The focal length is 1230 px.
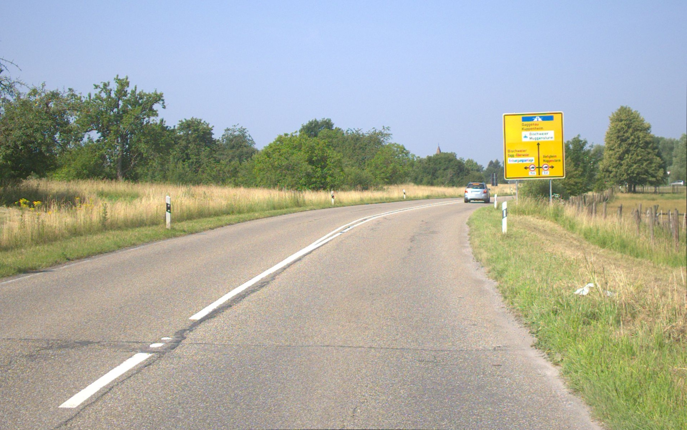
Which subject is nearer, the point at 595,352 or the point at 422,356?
the point at 595,352

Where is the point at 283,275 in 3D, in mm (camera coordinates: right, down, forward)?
(-982, 1098, 20938)

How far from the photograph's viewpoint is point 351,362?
1086 cm

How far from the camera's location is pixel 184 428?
307 inches

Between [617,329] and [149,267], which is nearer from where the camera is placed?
[617,329]

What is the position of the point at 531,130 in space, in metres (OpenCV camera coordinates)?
(9.90, -4.12, 63.61)

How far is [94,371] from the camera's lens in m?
10.1

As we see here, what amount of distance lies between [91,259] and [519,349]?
43.5 feet

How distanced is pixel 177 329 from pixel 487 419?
17.9ft

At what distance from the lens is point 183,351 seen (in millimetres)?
11448

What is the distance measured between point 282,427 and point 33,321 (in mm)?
6453

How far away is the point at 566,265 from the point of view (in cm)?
2274

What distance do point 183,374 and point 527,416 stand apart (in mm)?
2958

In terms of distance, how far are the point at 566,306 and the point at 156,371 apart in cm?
543

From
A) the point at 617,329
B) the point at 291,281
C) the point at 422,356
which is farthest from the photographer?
the point at 291,281

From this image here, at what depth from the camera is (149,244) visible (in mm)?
29271

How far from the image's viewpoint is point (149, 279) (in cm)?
1948

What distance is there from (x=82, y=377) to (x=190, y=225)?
29.3 meters

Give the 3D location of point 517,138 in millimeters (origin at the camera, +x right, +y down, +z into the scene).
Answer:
(9158, -3726, 63775)

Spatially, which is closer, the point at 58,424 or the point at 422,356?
the point at 58,424

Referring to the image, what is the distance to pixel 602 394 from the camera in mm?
8922

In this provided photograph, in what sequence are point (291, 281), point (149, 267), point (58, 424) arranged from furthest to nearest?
point (149, 267) → point (291, 281) → point (58, 424)

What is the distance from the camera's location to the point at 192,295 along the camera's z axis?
17.0 metres
